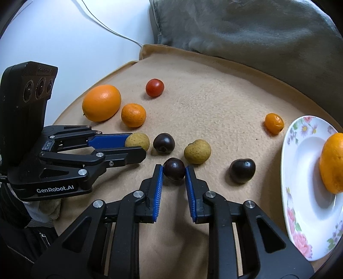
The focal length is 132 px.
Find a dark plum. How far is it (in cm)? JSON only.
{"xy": [174, 169], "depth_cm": 11.4}
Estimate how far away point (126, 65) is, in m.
0.332
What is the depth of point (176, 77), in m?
0.244
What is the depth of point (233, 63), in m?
0.214
